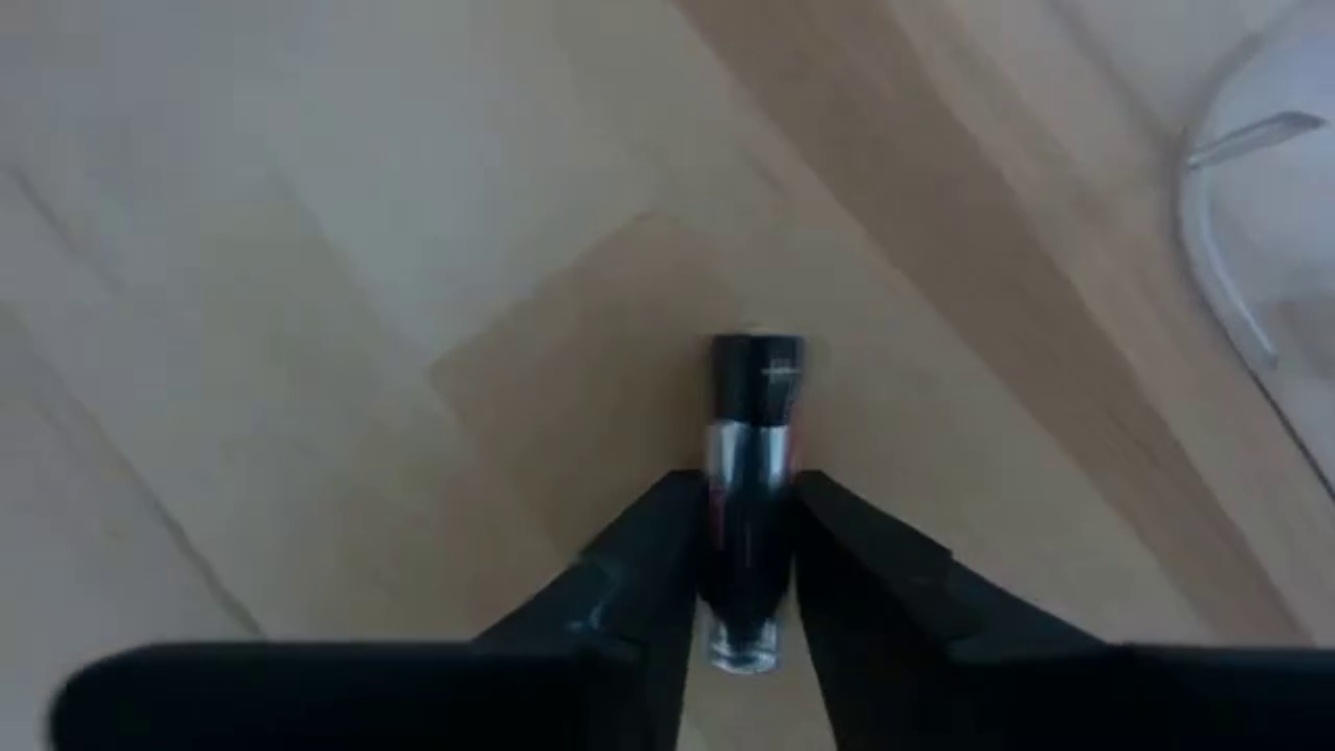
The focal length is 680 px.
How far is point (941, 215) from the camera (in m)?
0.10
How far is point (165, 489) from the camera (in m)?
0.10
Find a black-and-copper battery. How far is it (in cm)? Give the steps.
Pixel: (754, 357)
Opposite edges: (743, 673), (758, 335)
Apparent size = √((758 − 743)² + (673 − 335)²) = 338 px
Real size ≈ 4.7 cm
Distance = focal length × real size ÷ apparent size = 680 × 4.7 ÷ 338 = 9.5 cm
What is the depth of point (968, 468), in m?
0.10
